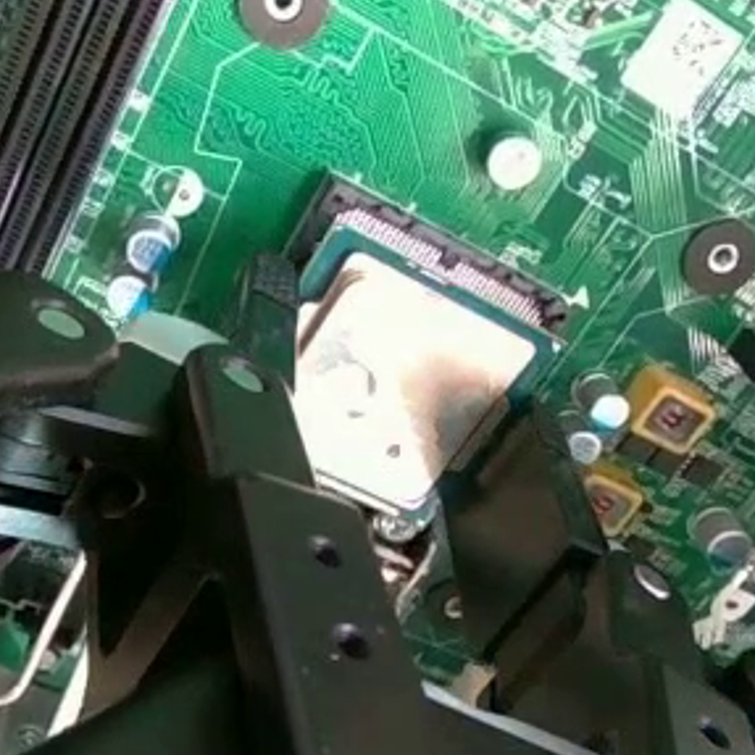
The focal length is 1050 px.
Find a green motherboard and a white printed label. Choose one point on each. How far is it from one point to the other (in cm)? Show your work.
Green motherboard: at (685, 98), depth ≈ 14.5 cm
White printed label: at (690, 46), depth ≈ 14.1 cm
Offset in the image plane ≈ 0.6 cm
Depth offset = 14.5 − 14.1 = 0.4 cm
Total distance = √(offset in the image plane² + depth offset²) = √(0.6² + 0.4²) = 0.7 cm
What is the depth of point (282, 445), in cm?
10.4
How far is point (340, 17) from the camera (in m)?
0.137
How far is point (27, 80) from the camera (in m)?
0.133
